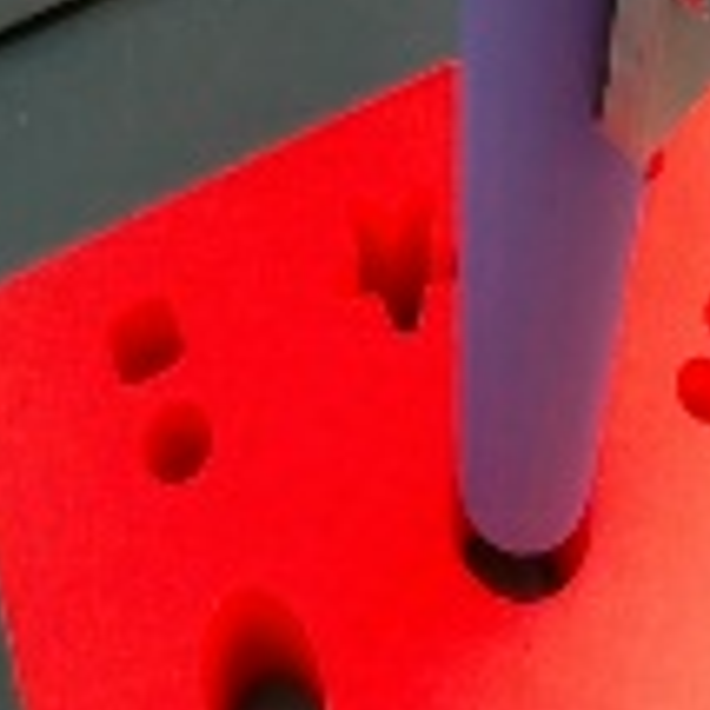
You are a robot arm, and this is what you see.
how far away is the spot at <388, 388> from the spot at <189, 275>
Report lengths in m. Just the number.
0.061
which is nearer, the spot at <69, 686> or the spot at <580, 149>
spot at <580, 149>
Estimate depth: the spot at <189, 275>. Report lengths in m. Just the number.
0.292
